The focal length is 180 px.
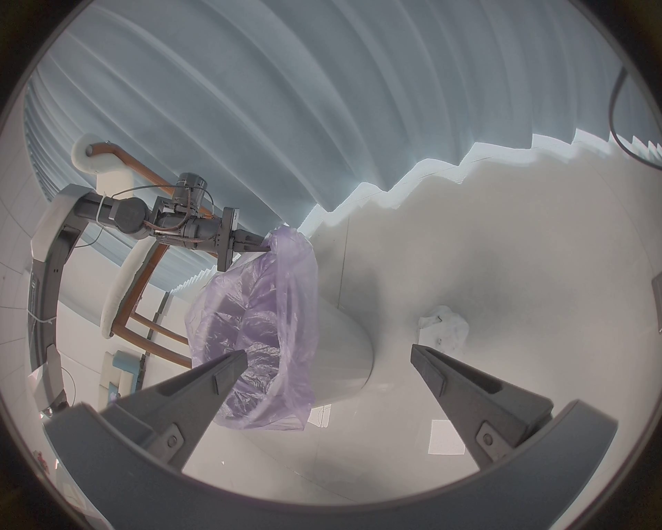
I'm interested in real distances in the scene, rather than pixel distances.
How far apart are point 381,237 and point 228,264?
1.207 feet

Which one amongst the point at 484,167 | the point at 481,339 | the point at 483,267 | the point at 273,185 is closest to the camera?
the point at 481,339

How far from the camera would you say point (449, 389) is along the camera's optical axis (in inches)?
2.28

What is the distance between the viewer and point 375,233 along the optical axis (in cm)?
48.4

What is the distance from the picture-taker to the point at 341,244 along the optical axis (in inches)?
21.42

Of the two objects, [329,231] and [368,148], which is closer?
[368,148]

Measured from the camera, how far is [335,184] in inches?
21.88

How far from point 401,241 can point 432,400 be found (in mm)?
340

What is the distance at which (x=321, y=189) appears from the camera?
1.795ft

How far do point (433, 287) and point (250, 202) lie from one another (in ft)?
2.33

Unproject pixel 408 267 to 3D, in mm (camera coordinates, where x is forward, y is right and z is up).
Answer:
(374, 171, -6)

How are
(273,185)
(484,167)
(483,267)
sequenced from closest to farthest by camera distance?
(483,267)
(484,167)
(273,185)

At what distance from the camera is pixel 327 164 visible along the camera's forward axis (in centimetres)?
50.7

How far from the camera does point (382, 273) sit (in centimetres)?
40.8

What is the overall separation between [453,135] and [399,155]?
0.16 metres

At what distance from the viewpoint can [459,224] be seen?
34.4 cm

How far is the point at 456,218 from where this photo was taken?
354mm

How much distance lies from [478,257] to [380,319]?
0.23m

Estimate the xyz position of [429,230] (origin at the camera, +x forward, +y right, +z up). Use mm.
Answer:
(386, 233, 81)

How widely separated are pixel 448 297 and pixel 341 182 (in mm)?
465

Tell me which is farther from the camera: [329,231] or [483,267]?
[329,231]

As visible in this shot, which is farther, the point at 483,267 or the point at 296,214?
the point at 296,214

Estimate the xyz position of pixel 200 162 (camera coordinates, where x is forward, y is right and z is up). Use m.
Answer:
(0.505, -0.475, 0.375)
